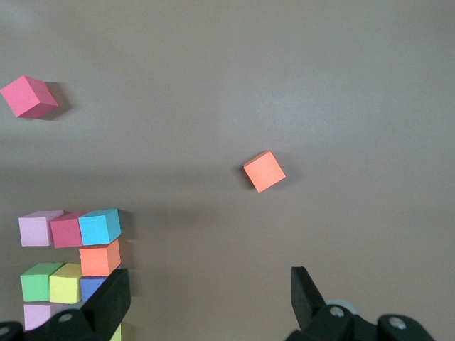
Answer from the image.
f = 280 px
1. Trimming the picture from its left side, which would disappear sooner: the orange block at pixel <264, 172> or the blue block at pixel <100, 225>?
the blue block
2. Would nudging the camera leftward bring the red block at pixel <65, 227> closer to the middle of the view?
yes
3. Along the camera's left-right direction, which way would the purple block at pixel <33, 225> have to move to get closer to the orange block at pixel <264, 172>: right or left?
right
